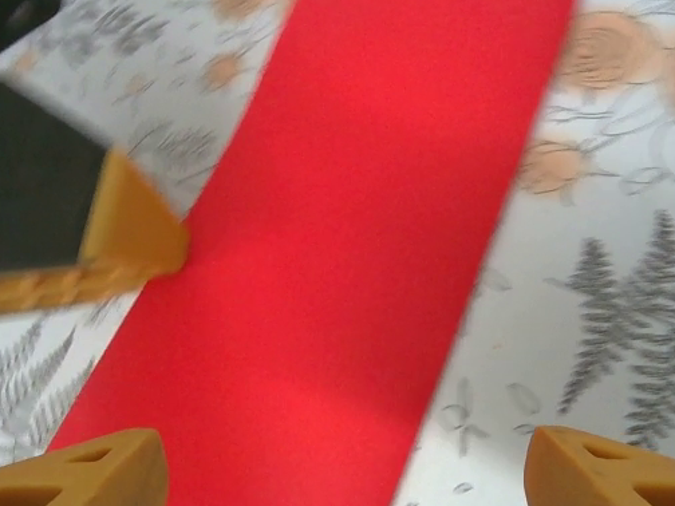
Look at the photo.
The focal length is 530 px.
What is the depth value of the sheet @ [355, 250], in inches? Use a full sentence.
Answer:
The range from the camera to the sheet @ [355, 250] is 6.8 inches.
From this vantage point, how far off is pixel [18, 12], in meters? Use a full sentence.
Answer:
In camera coordinates, pixel [18, 12] has a depth of 0.180 meters.
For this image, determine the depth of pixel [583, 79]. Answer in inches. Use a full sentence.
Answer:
In camera coordinates, pixel [583, 79] has a depth of 6.3 inches.
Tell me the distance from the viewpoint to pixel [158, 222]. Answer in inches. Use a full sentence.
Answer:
The z-distance from the camera to pixel [158, 222] is 6.4 inches.
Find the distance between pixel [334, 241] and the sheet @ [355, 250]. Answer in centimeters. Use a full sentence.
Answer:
Measured in 3D, the distance from pixel [334, 241] to the sheet @ [355, 250] is 0.9 centimeters.
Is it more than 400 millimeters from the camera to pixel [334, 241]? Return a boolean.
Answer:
false
